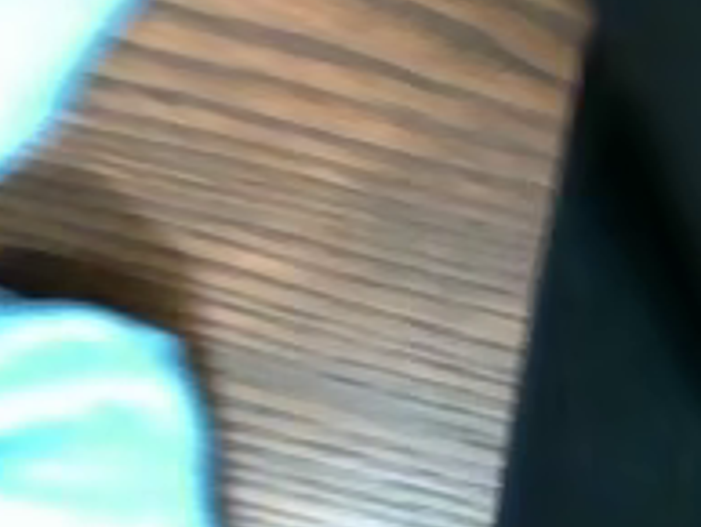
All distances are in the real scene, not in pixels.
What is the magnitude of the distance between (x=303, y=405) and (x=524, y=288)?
0.043 metres

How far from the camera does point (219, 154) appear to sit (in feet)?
0.641

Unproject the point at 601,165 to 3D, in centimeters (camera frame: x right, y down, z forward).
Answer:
(4.0, -1.5, 18.6)

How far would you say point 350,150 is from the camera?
0.191 m

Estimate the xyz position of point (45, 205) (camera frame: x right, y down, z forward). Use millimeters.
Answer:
(-48, -9, 204)

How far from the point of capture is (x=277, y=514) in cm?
20.9

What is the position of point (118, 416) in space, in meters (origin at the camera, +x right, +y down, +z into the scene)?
(-0.036, 0.025, 0.195)

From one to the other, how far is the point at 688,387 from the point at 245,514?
8.1 cm

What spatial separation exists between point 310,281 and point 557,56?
53 mm

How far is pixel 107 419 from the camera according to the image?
195mm

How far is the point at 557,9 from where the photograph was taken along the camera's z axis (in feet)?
0.588

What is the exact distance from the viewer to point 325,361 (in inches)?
7.88

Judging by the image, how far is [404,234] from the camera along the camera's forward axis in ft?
0.630

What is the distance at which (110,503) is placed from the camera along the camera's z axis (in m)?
0.200

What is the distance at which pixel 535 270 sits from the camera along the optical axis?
7.46 inches

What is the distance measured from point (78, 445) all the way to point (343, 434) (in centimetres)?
4.3

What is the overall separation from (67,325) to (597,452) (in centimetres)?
8.6
